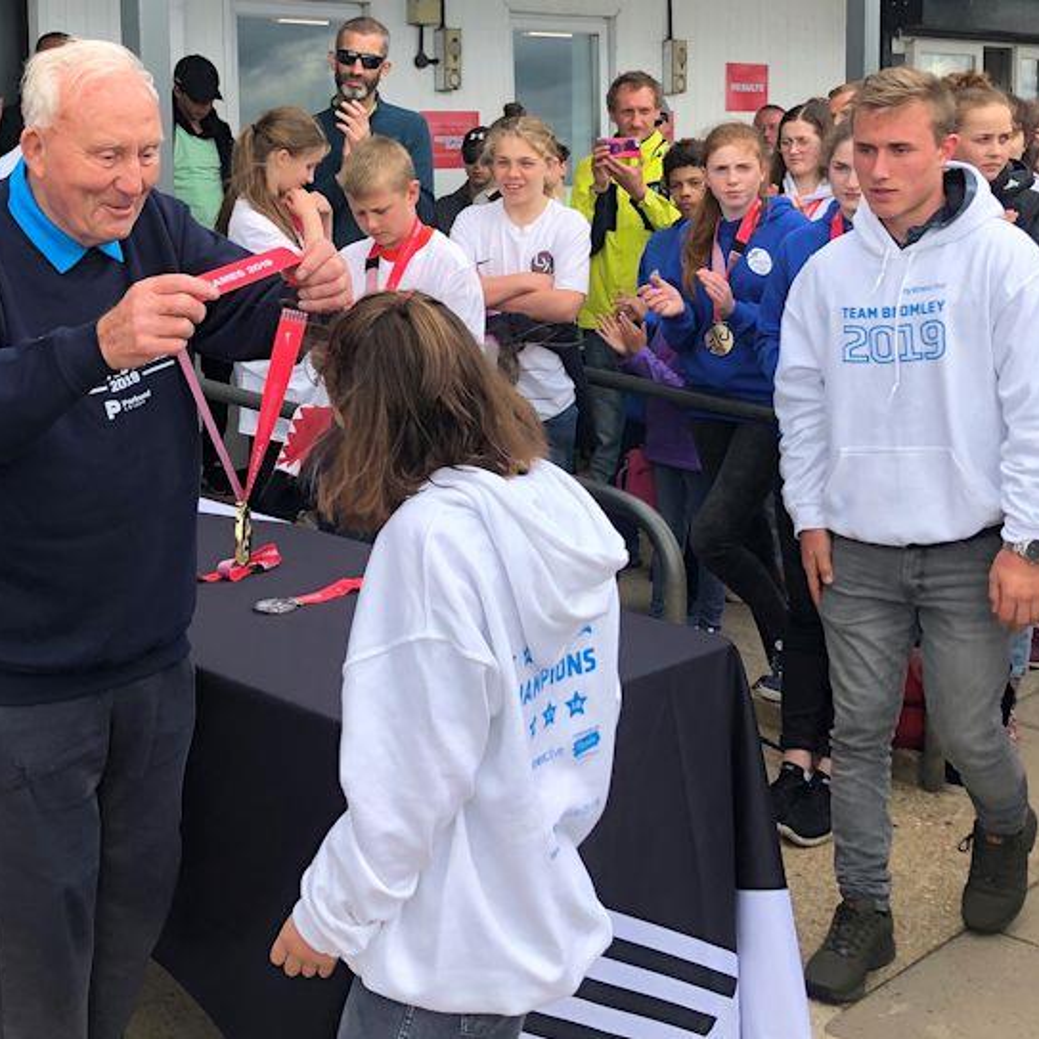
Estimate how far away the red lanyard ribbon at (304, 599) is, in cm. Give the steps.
Edge pixels: (253, 611), (362, 582)
Physical span ≈ 22.0 cm
Span in the image = √((362 - 253)² + (611 - 582)²) = 113 px
Focal length ≈ 1670 px
Depth = focal length × physical span / span in the image = 1670 × 22.0 / 113 = 325.1 cm
